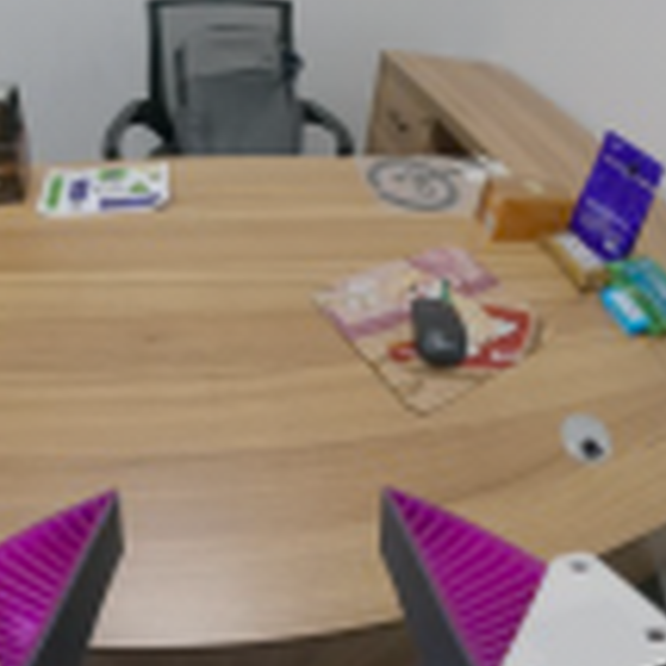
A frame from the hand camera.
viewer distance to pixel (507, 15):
61.7 inches
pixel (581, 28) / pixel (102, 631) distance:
66.1 inches
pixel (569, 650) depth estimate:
3.1 inches
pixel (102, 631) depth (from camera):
13.3 inches
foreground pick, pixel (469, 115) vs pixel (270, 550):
pixel (270, 550)
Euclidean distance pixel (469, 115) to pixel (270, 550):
43.8 inches
